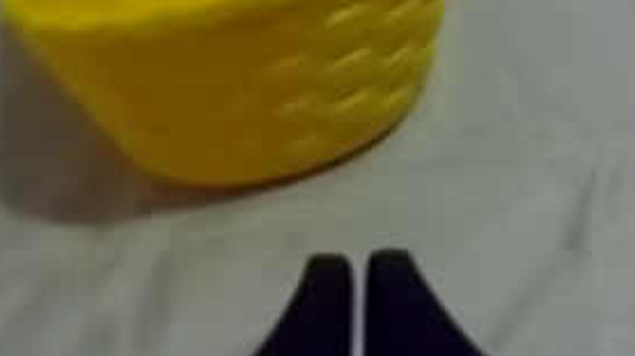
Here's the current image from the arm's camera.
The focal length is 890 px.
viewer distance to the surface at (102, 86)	33.4 cm
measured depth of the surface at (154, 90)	33.5 cm
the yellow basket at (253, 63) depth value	32.9 cm
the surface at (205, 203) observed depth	39.4 cm
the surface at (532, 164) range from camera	37.7 cm
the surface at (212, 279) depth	36.6 cm
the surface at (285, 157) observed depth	37.8 cm
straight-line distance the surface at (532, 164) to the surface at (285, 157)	10.7 cm
